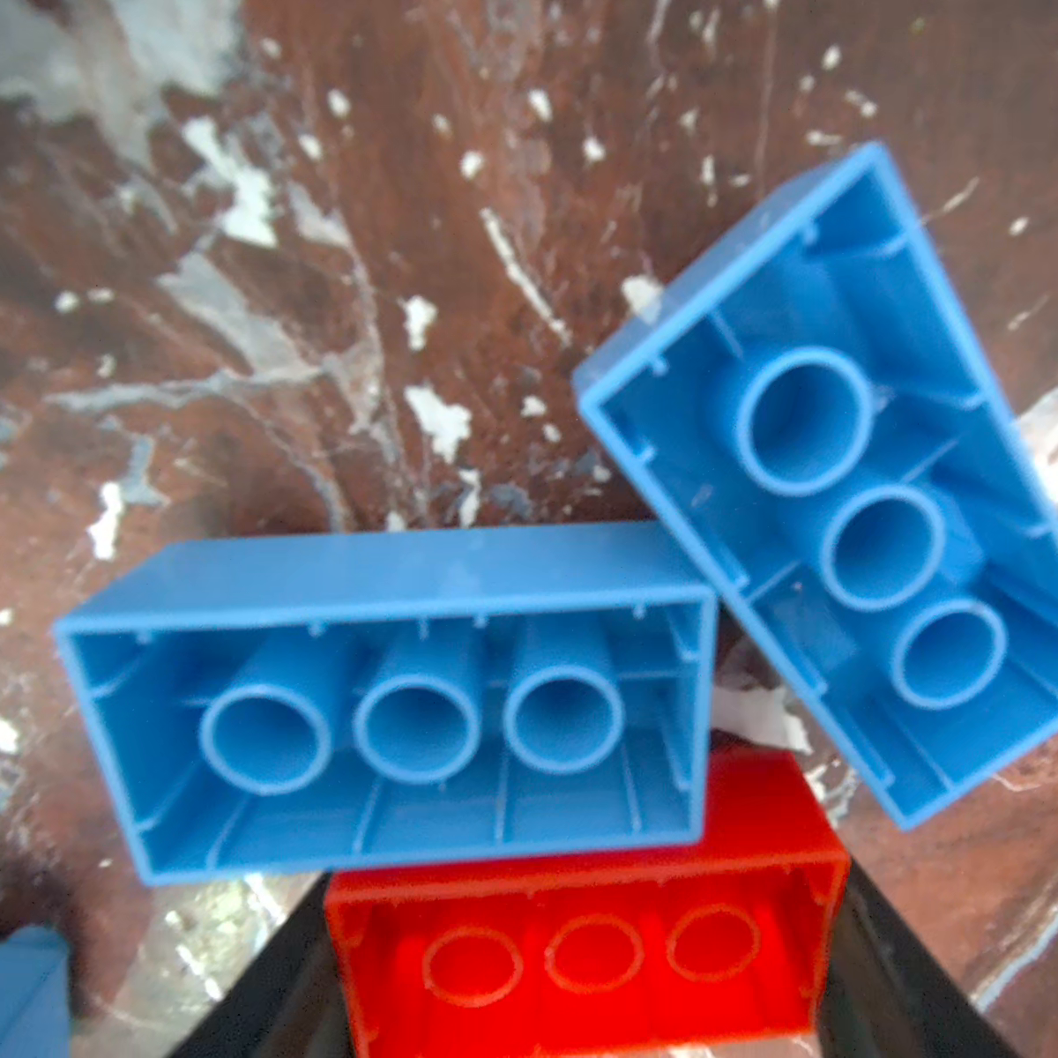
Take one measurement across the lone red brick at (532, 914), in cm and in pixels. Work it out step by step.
Real size ≈ 6.4 cm
Endpoints: (331, 933), (843, 886)
Apparent size = sqrt((843 - 331)^2 + (933 - 886)^2) = 514 px
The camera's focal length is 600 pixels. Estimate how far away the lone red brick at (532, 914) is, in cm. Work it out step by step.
Distance = focal length * real size / apparent size = 600 * 6.4 / 514 = 7.5 cm
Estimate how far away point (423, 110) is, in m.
0.065
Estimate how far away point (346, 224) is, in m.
0.068
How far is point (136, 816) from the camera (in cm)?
6.3
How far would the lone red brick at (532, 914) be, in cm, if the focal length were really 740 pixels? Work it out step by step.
Distance = focal length * real size / apparent size = 740 * 6.4 / 514 = 9.2 cm
